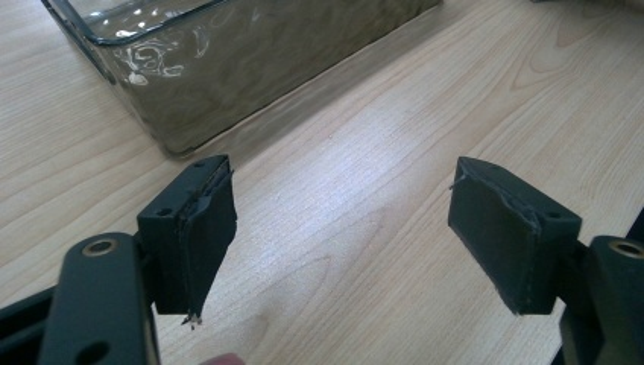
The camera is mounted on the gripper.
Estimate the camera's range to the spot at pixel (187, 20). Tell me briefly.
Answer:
Around 0.13 m.
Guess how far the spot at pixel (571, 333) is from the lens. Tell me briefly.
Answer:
Somewhere near 0.07 m.
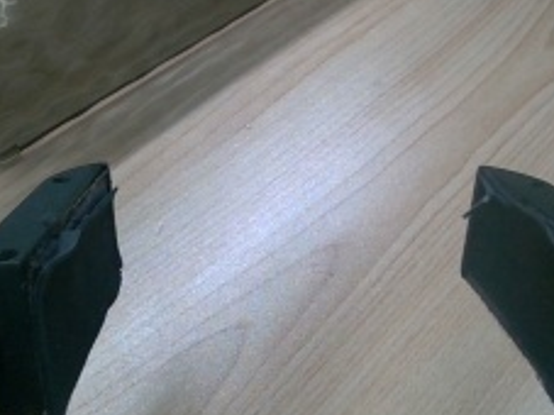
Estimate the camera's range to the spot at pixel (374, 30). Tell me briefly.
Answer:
Around 0.22 m.
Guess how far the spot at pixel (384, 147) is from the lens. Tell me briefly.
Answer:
Somewhere near 0.19 m.
